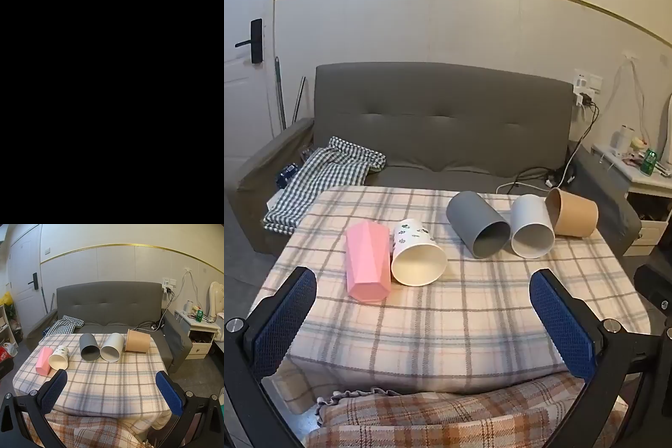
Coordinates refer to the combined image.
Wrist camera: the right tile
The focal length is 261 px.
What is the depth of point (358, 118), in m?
1.074
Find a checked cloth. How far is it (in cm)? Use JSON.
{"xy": [322, 177], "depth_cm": 88.9}
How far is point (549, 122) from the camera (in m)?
0.997
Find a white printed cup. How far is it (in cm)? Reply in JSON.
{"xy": [417, 260], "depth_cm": 34.9}
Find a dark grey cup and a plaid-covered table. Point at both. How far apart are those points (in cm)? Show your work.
Dark grey cup: pixel (477, 224), depth ~ 36.9 cm
Plaid-covered table: pixel (453, 313), depth ~ 30.4 cm
Gap in the image plane ~ 11.4 cm
Depth gap = 36.9 - 30.4 = 6.5 cm
Straight-line distance = sqrt(gap in the image plane**2 + depth gap**2) = sqrt(11.4**2 + 6.5**2) = 13.1 cm
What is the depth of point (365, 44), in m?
1.023
